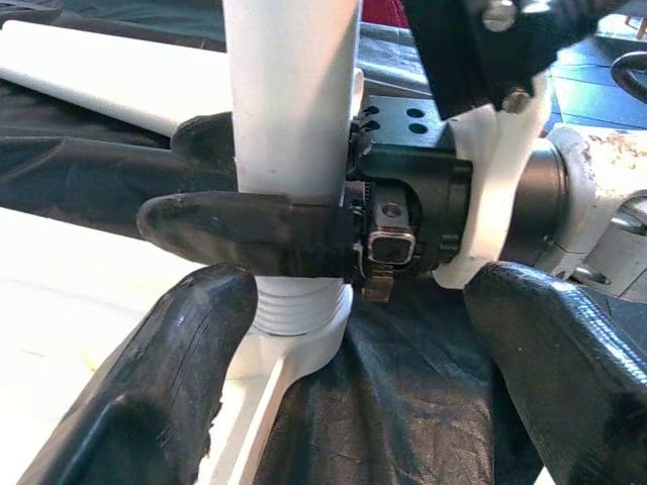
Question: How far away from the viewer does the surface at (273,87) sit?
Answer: 0.104 m.

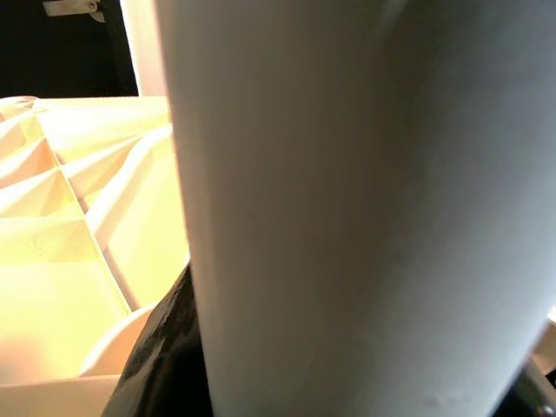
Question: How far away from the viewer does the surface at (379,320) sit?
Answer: 0.058 m.

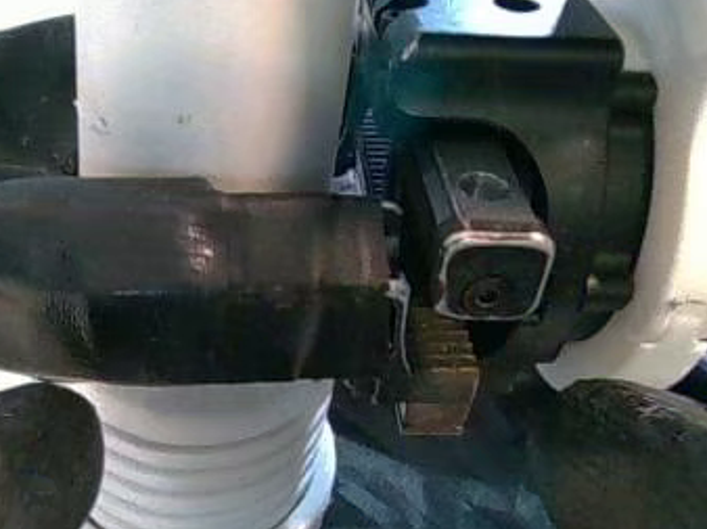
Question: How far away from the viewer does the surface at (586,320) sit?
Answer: 0.109 m.

